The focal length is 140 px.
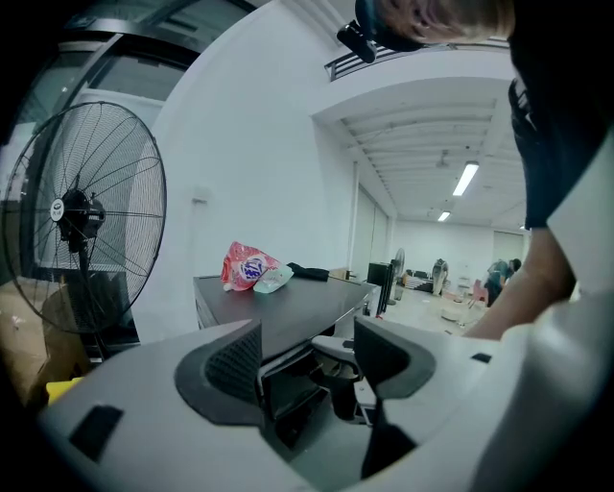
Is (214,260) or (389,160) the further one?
(389,160)

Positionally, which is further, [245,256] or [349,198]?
[349,198]

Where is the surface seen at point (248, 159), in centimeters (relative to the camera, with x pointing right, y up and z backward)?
(-41.8, 60.6, -87.9)

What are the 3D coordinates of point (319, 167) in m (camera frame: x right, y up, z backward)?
(0.123, 0.878, -1.484)

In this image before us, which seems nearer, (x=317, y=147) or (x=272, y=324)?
(x=272, y=324)

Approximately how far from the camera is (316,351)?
0.742 ft

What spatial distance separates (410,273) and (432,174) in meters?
3.199

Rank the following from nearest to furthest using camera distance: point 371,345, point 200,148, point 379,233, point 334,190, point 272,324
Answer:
point 371,345 → point 272,324 → point 200,148 → point 334,190 → point 379,233

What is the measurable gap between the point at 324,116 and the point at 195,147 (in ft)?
4.543

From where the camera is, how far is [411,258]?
13.757 ft

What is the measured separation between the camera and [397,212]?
4525mm

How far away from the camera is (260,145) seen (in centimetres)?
92.0

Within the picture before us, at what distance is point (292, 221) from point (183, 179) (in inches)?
33.94

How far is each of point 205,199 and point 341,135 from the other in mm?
1899

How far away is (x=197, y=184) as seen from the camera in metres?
0.664

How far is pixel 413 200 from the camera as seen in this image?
3468 millimetres

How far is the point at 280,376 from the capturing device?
18.8 centimetres

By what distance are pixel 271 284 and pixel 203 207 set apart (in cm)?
65.1

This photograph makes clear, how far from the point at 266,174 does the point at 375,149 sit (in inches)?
80.41

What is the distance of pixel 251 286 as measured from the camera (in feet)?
1.540

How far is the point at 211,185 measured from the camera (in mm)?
728

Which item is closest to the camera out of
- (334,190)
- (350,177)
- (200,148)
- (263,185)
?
(200,148)

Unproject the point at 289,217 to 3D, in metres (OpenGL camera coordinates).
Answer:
(-0.170, 0.251, -1.228)
